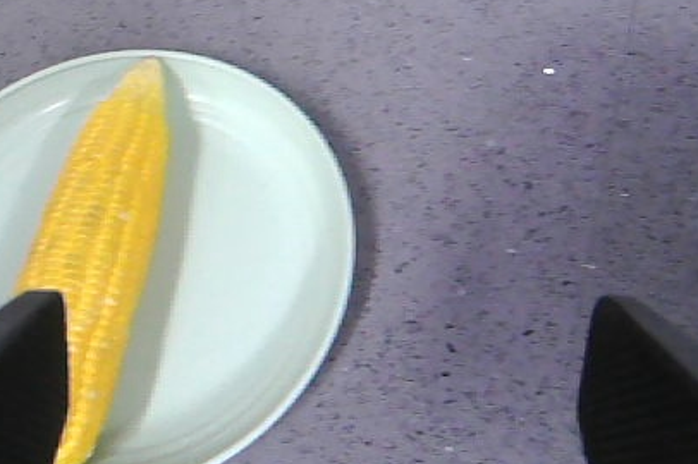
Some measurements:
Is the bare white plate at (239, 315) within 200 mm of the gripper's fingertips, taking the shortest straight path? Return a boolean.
False
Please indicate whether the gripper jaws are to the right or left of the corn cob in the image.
Right.
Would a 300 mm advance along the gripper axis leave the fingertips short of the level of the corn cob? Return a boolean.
False
